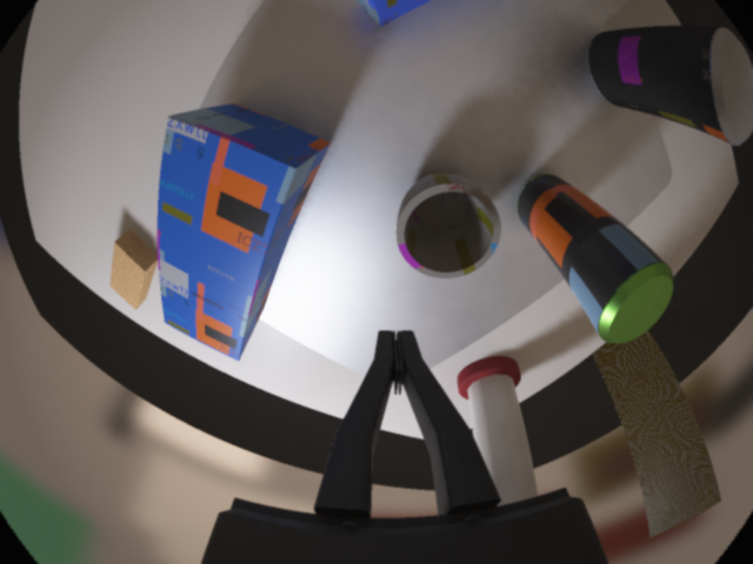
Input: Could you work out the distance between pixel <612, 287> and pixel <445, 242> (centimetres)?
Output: 13.1
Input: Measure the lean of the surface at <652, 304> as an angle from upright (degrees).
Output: 90
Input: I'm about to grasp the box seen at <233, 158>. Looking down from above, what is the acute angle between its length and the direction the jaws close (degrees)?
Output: 62
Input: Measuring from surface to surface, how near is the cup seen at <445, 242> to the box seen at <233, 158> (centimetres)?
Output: 6.2
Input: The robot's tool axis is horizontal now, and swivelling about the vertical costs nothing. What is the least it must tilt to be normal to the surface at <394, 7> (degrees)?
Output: 0
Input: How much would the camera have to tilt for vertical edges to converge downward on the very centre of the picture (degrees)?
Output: 38
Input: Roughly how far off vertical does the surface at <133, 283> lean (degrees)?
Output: 90
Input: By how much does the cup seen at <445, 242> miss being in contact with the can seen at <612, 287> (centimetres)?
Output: 3.1
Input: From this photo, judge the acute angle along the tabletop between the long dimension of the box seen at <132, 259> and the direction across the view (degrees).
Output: 42
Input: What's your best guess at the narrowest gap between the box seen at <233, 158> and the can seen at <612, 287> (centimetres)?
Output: 15.0
